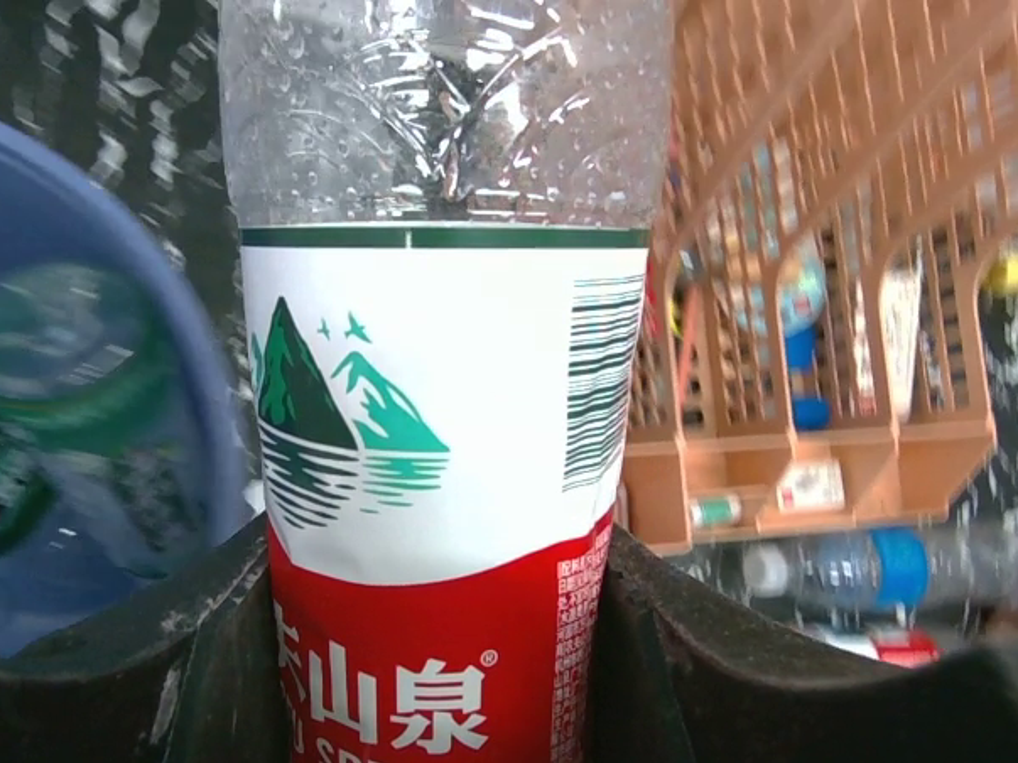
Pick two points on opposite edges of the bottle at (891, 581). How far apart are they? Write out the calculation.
True size: about 5.7 cm
Opposite edges: (888, 529), (893, 610)
Size in the image = sqrt((893 - 888)^2 + (610 - 529)^2) = 81 px
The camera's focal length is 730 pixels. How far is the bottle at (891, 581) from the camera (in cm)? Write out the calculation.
Distance = focal length * true size / size in the image = 730 * 5.7 / 81 = 51.4 cm
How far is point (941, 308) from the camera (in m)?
0.529
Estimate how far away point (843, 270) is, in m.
0.525
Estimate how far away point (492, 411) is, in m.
0.080
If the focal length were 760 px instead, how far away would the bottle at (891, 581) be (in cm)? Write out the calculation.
Distance = focal length * true size / size in the image = 760 * 5.7 / 81 = 53.5 cm
